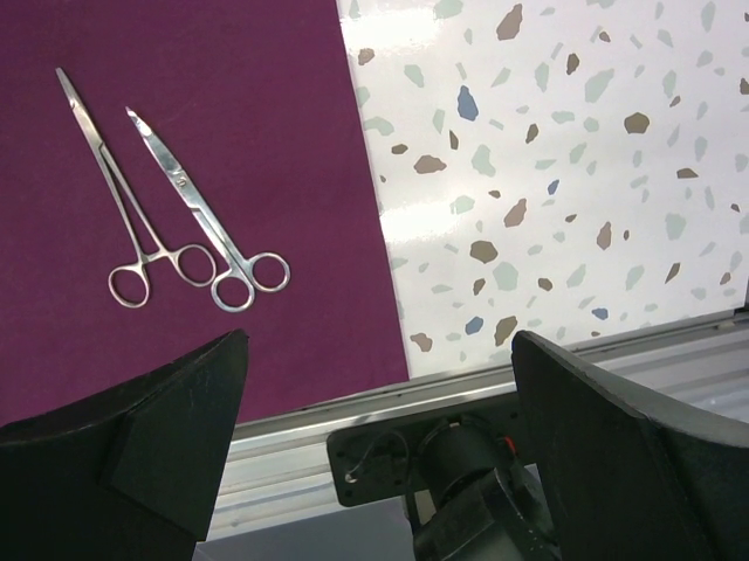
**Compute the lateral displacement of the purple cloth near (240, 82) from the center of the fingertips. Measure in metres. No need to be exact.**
0.08 metres to the left.

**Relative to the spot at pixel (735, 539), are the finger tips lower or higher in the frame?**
Higher.

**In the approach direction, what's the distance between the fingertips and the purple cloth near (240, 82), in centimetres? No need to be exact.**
18 centimetres.

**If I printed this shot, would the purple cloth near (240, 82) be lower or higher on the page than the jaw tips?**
Higher.

